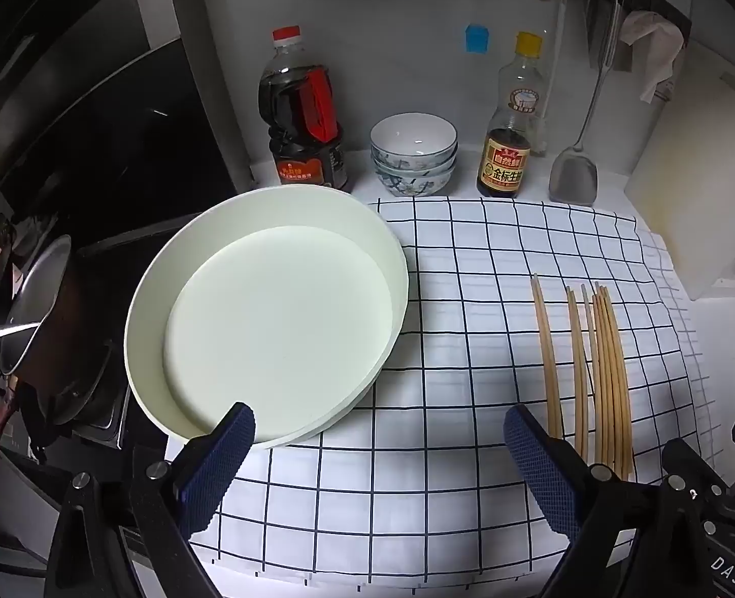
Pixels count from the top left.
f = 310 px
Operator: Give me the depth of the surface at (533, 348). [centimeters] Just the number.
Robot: 29.6
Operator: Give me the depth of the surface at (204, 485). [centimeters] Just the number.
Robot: 6.5
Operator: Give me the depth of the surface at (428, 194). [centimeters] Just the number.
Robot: 40.8
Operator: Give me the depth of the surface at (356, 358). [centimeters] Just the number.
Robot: 27.9
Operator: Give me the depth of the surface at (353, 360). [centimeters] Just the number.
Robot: 27.9
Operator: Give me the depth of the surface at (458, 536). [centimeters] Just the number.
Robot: 20.0
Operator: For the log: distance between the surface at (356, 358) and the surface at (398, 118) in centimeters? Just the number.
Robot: 33.9
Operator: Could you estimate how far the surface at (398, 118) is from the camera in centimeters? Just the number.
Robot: 39.5
